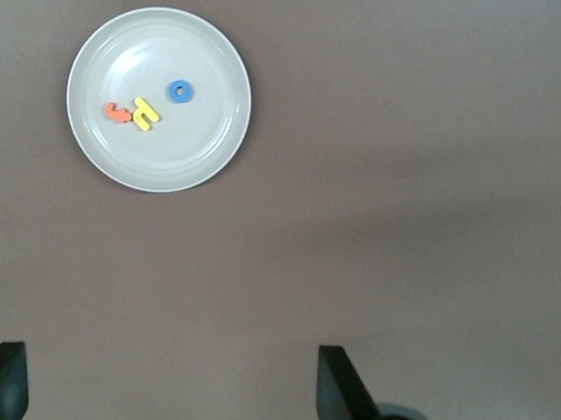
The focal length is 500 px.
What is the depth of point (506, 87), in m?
0.56
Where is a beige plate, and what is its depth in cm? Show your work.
Pixel: (208, 156)
Endpoints: (67, 100), (251, 100)
Span in pixels = 251 - 67 = 184 px
Real span ≈ 19.9 cm
Distance from the camera = focal length × real span / span in pixels = 500 × 19.9 / 184 = 54.1 cm
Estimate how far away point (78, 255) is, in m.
0.60
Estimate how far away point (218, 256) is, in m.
0.60
